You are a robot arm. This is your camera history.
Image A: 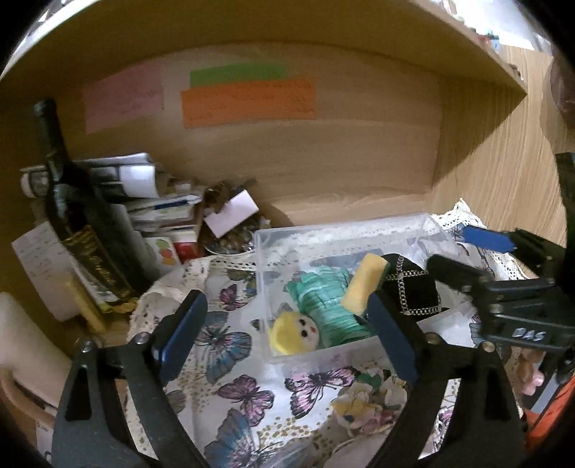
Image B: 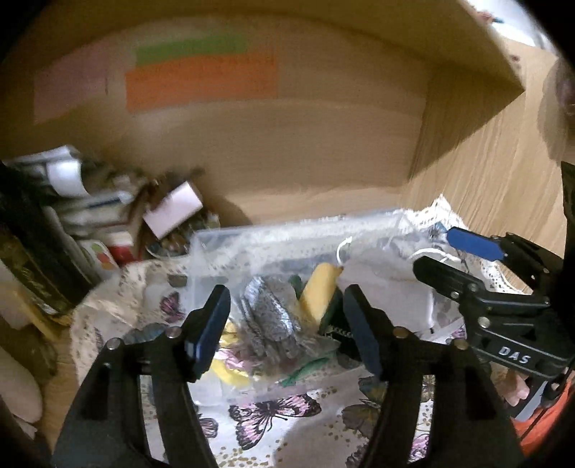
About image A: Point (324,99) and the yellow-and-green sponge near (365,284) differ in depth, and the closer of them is the yellow-and-green sponge near (365,284).
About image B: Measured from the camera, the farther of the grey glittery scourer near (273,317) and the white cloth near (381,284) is the white cloth.
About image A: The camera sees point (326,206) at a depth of 42.2 centimeters.
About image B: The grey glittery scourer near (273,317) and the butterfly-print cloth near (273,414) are 9.9 centimeters apart.
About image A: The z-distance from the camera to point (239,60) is 24.3 centimeters.
